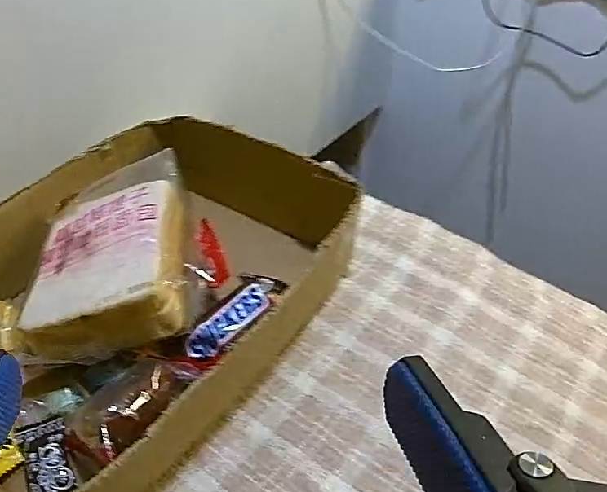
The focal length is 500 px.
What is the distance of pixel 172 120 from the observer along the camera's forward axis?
34.3 cm

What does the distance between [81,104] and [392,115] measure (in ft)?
1.84

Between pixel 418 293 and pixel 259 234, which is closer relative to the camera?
pixel 418 293

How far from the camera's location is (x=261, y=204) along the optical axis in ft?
1.13

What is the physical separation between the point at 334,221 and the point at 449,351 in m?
0.11

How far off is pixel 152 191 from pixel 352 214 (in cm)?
10.7

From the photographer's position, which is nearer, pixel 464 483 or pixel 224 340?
pixel 464 483

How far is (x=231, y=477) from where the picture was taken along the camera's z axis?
8.59 inches

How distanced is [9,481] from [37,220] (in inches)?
6.45

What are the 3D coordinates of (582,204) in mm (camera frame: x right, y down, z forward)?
(413, -55, 654)

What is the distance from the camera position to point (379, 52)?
27.53 inches

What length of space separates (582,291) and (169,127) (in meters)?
0.68

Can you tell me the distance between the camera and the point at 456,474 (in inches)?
3.18

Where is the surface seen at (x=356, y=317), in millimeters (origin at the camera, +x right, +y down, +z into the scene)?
(33, 43, 301)

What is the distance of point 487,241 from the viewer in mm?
794

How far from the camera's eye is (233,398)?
9.34 inches

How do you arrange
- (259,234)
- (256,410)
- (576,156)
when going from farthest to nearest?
(576,156) → (259,234) → (256,410)

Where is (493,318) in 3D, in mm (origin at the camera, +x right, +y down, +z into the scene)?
(123, 46, 304)

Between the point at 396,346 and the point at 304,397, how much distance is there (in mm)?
64

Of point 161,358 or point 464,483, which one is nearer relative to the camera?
point 464,483

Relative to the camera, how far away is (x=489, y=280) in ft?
1.07

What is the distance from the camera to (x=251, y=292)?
273mm

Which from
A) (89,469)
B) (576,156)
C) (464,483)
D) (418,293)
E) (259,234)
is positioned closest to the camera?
(464,483)
